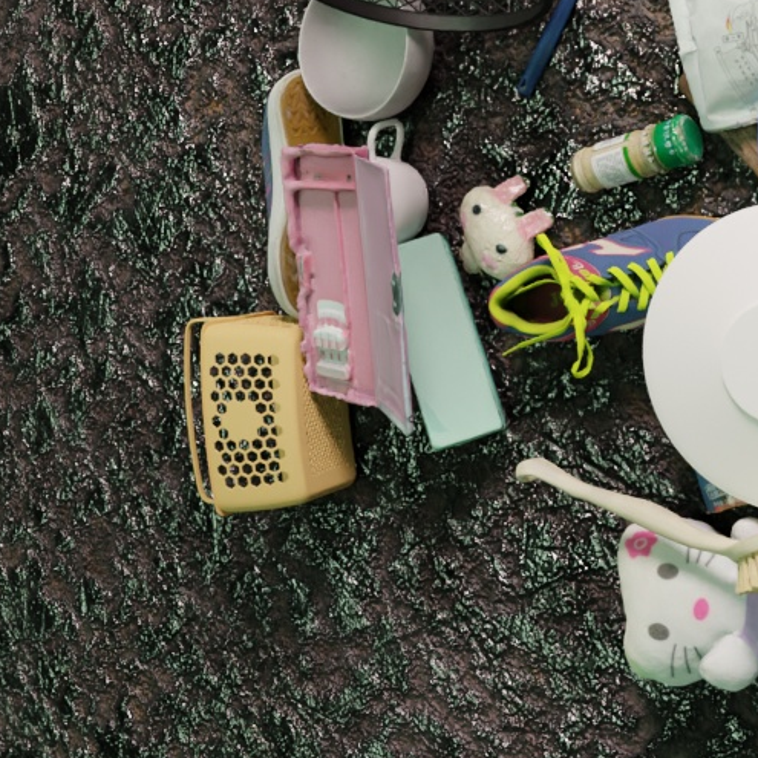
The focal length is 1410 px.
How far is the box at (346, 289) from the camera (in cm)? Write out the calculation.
Edge pixels: (332, 145), (361, 405)
True span ≈ 22.5 cm
Apparent span = √((361 − 332)² + (405 − 145)²) = 262 px
Depth = focal length × true span ÷ apparent span = 1410 × 22.5 ÷ 262 = 121.1 cm
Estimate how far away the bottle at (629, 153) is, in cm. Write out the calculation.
Edge pixels: (572, 177), (701, 134)
True span ≈ 11.0 cm
Apparent span = √((701 − 572)² + (177 − 134)²) = 136 px
Depth = focal length × true span ÷ apparent span = 1410 × 11.0 ÷ 136 = 114.0 cm
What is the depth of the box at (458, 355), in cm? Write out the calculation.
Edge pixels: (410, 240), (470, 440)
True span ≈ 18.9 cm
Apparent span = √((470 − 410)² + (440 − 240)²) = 209 px
Depth = focal length × true span ÷ apparent span = 1410 × 18.9 ÷ 209 = 127.5 cm
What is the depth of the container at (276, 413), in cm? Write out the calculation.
Edge pixels: (268, 311), (268, 510)
True span ≈ 19.1 cm
Apparent span = 510 − 311 = 199 px
Depth = focal length × true span ÷ apparent span = 1410 × 19.1 ÷ 199 = 135.3 cm
